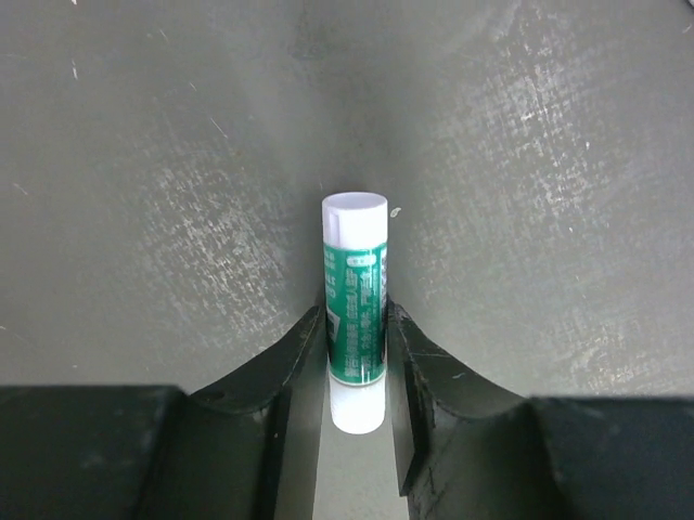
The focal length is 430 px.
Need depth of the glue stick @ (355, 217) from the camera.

roughly 115 mm

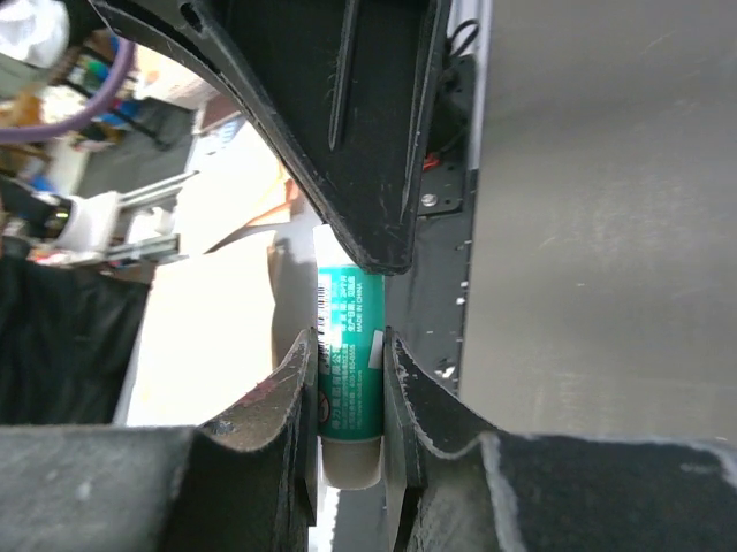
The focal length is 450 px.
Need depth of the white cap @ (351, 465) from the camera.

roughly 122 mm

